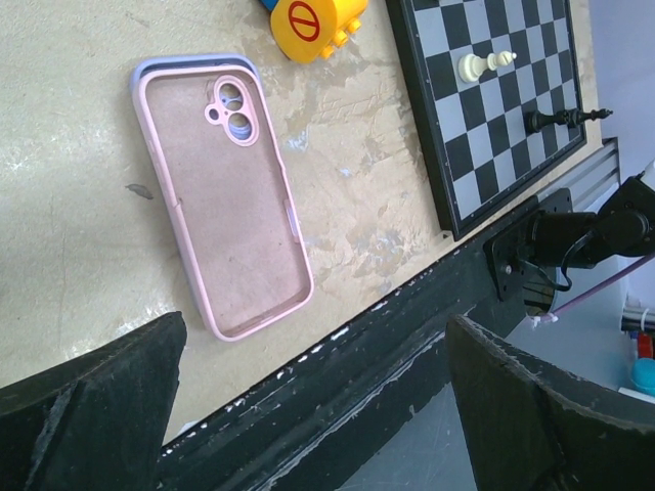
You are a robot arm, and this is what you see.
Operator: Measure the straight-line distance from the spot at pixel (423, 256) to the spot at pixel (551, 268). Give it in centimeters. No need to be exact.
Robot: 21 cm
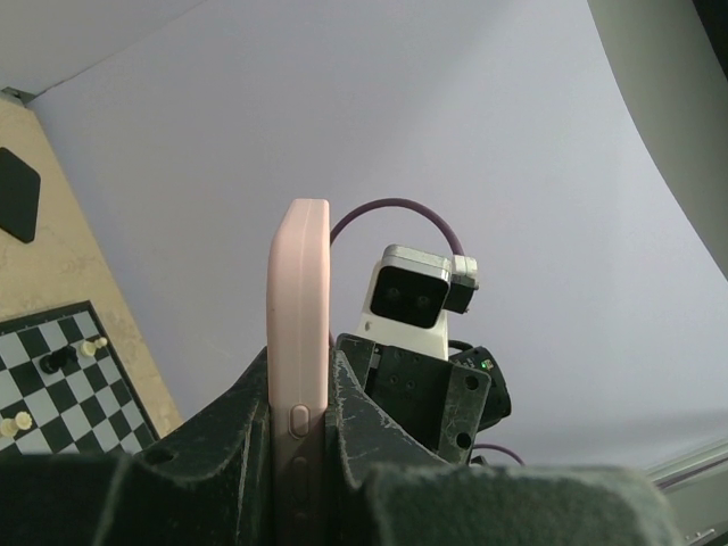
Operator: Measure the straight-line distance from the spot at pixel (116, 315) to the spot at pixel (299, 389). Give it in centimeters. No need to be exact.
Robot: 78 cm
